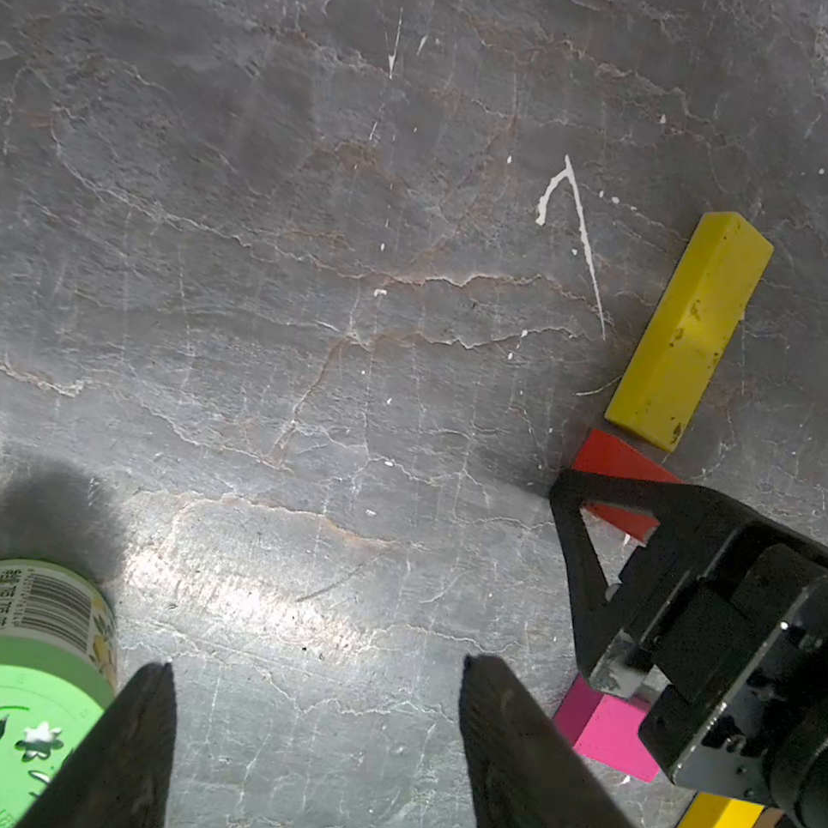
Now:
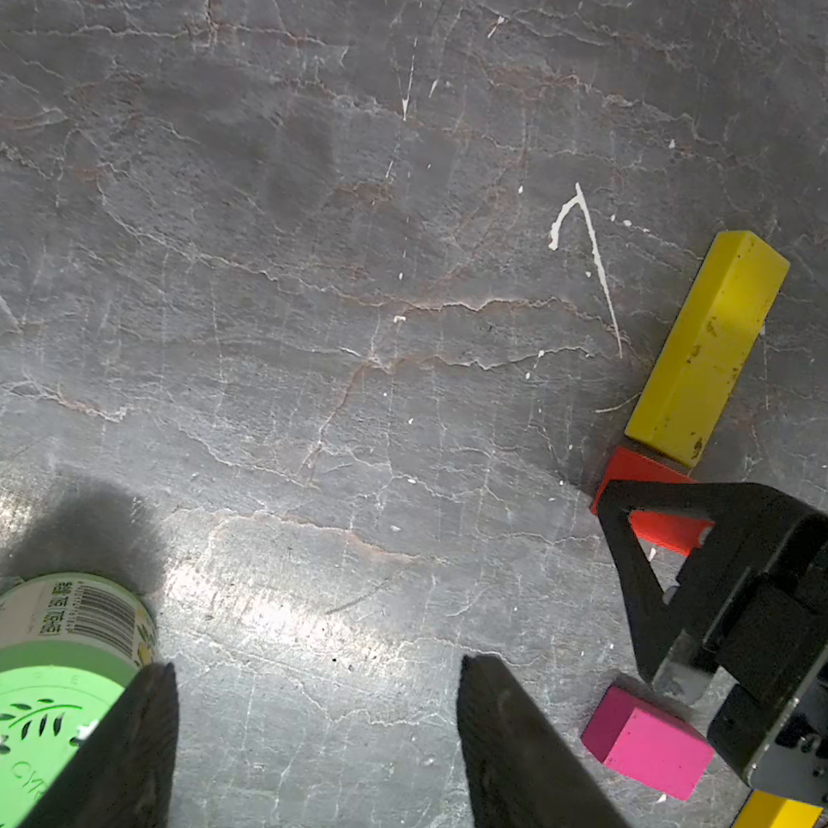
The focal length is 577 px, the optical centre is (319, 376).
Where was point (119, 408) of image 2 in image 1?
[75, 381]
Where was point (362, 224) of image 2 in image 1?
[343, 189]
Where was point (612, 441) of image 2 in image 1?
[591, 425]
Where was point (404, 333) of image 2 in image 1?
[385, 307]
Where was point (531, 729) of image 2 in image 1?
on the gripper
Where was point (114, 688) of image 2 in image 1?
[66, 687]
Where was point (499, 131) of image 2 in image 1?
[489, 96]
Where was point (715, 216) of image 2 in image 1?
[701, 197]
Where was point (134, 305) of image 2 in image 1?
[92, 269]
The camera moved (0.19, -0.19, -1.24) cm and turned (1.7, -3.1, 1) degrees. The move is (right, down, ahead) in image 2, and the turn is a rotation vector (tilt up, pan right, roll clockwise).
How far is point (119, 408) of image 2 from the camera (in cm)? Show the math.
Same point in image 1: (75, 381)
Lens distortion: small
Without the rotation = (75, 381) rotated by (-1.7, 3.1, -1) degrees = (111, 402)
Disparity in x = 111 - 119 = -8 px, too small to triangulate
Depth by eye ≈ 18.7 cm
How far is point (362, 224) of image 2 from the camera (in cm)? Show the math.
Same point in image 1: (343, 189)
Lens distortion: small, but non-square pixels can throw off triangulation
Depth by eye ≈ 19.9 cm
